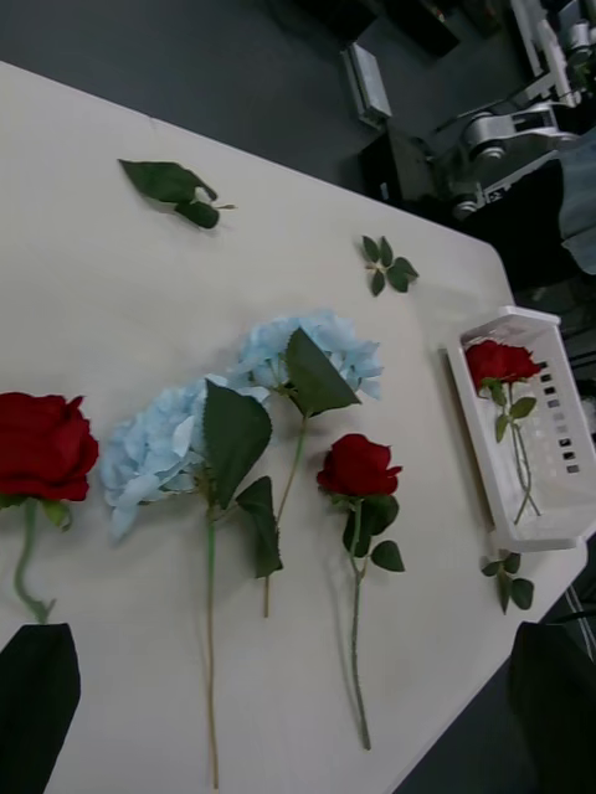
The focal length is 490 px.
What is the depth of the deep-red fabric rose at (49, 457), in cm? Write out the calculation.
Physical size ≈ 6.5 cm
Edges: (49, 396), (49, 499)
Size in pixels = 499 − 396 = 103 px
Depth = focal length × physical size / size in pixels = 490 × 6.5 / 103 = 30.9 cm
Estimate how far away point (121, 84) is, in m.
1.45
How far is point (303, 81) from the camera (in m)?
2.15
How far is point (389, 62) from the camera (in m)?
2.87
